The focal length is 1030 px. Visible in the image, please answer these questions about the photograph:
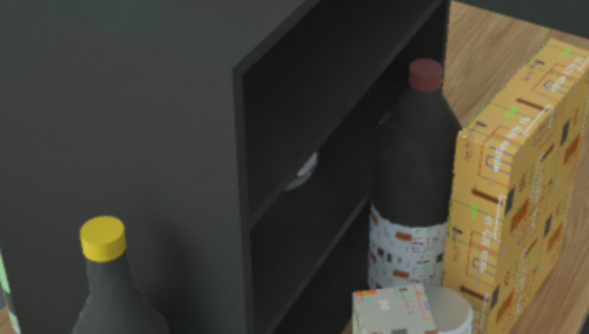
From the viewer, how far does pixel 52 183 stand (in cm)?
86.1

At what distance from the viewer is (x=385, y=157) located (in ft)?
3.145

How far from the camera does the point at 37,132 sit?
2.726 ft

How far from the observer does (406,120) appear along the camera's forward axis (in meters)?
0.939

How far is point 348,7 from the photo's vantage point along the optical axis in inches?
40.79

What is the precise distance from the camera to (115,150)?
799 mm

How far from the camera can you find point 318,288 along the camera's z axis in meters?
1.130

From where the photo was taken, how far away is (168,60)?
0.717 m

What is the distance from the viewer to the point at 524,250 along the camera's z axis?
40.25 inches
